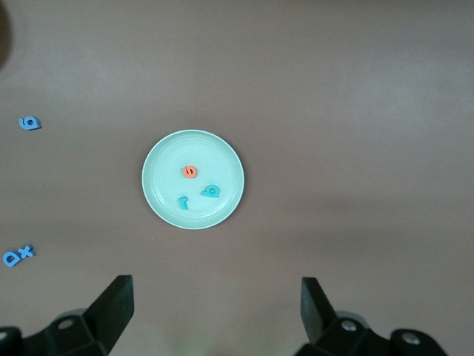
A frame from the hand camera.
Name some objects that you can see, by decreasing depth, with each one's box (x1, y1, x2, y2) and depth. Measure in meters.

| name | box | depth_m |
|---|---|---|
| blue letter | [19, 245, 36, 259] | 0.594 |
| blue letter | [201, 185, 219, 198] | 0.581 |
| turquoise plate | [142, 130, 244, 229] | 0.579 |

